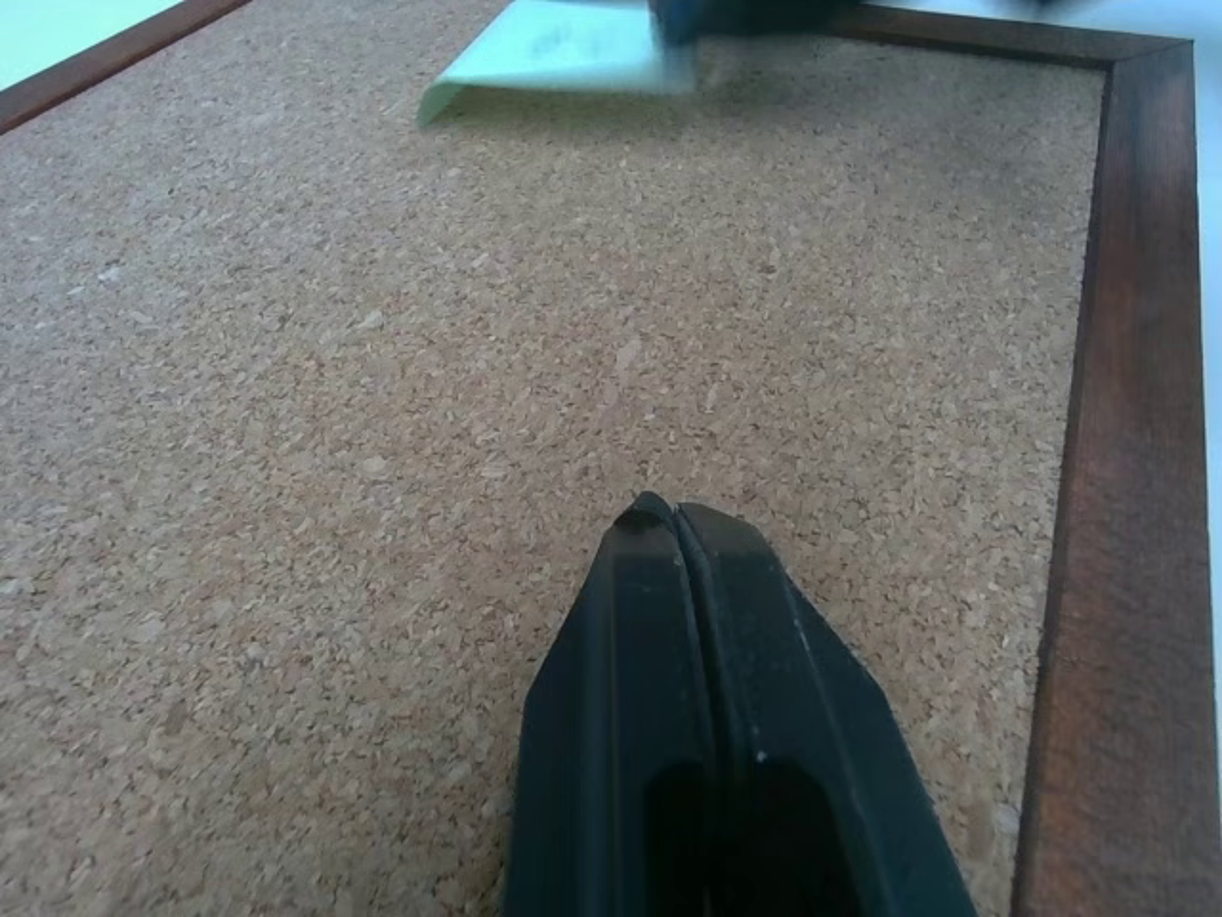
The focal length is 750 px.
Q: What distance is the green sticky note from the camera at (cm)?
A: 18.9 cm
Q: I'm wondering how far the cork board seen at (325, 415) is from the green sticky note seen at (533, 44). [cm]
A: 12.2 cm
